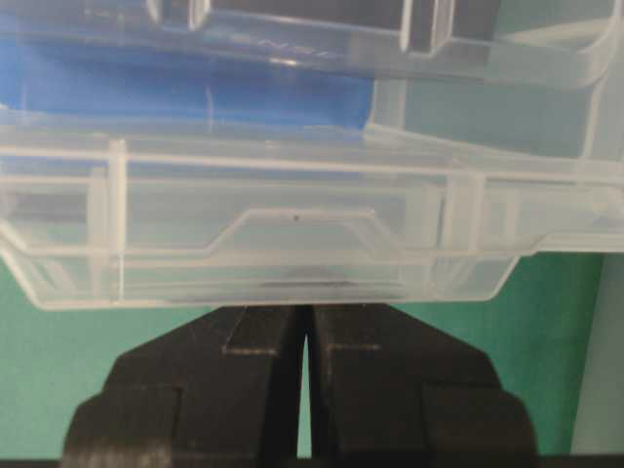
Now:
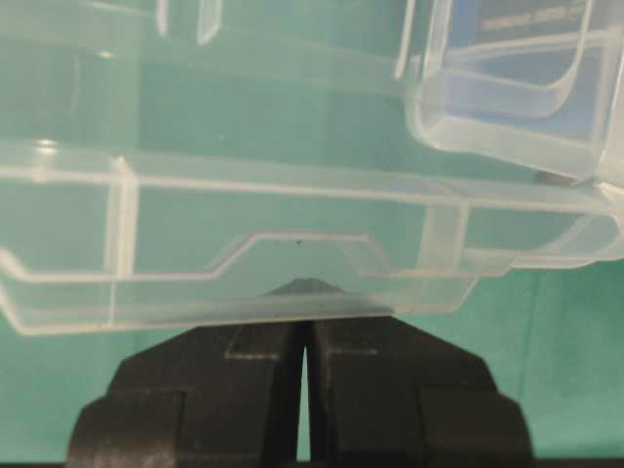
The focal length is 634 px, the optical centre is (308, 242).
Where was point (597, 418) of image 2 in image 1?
out of view
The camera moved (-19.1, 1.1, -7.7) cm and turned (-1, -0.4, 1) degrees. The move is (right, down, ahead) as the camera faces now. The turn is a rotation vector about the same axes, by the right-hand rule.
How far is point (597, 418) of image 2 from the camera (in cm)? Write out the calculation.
Same point in image 1: out of view, so can't triangulate
Depth ≈ 42.7 cm
